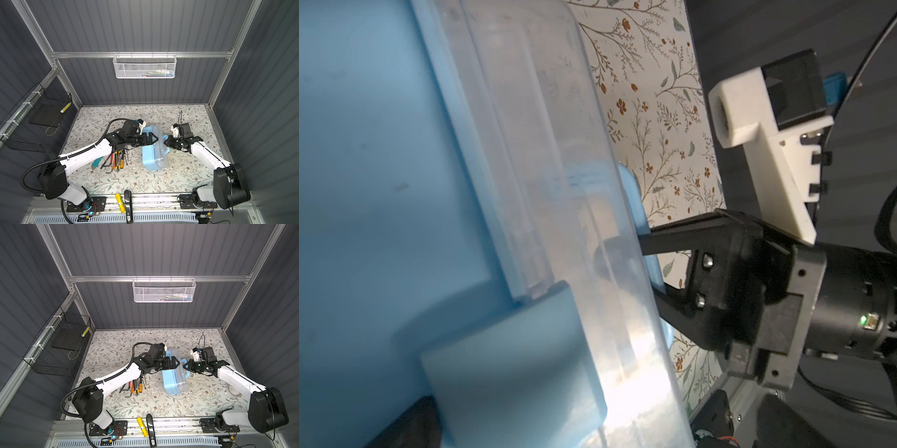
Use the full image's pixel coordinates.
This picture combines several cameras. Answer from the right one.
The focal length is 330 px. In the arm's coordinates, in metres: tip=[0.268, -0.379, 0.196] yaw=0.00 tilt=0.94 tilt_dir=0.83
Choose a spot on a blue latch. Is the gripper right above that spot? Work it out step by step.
Blue latch: at (514, 390)
Going straight down, the gripper lands at: (568, 407)
Offset right in the picture ≈ -0.017 m
Offset up in the picture ≈ 0.007 m
Picture right, in the arm's axes = (cos(yaw), sin(yaw)) = (cos(0.00), sin(0.00)) = (1.000, 0.000)
Picture up, in the arm's axes = (-sin(yaw), cos(yaw)) = (0.000, 1.000)
Move = offset right * picture right + offset up * picture up = -0.017 * (1.000, 0.000) + 0.007 * (0.000, 1.000) = (-0.017, 0.007) m
Goal = tip + move = (0.268, -0.379) + (-0.017, 0.007) = (0.251, -0.372) m
Distance to move = sqrt((-0.017)^2 + 0.007^2) = 0.018 m
Lined up (within 0.02 m)? 0.018 < 0.02, so yes
